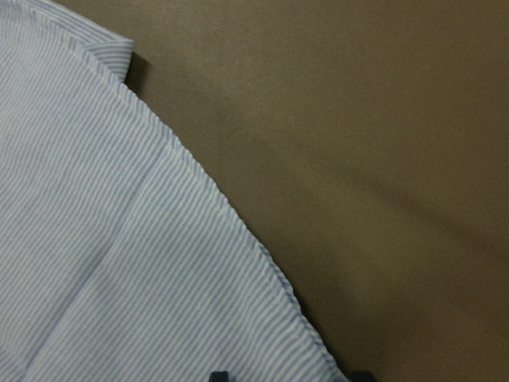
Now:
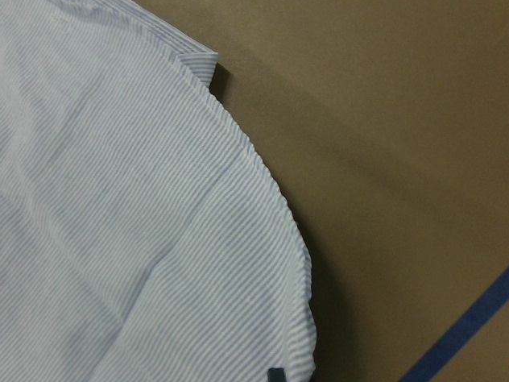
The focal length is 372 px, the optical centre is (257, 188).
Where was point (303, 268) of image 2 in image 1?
moved
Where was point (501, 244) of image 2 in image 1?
out of view
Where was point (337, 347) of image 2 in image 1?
out of view
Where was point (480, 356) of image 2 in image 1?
out of view
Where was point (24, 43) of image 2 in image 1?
out of view
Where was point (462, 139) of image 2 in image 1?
out of view
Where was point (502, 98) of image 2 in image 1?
out of view
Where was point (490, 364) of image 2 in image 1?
out of view
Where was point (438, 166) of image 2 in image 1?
out of view
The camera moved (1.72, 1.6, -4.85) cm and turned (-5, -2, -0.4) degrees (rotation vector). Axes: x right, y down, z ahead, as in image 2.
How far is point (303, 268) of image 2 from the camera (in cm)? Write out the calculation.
Match in image 1: it moved, so can't triangulate
Depth ≈ 16.8 cm
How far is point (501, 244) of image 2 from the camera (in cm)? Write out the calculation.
Match in image 1: out of view, so can't triangulate
Depth ≈ 18.1 cm
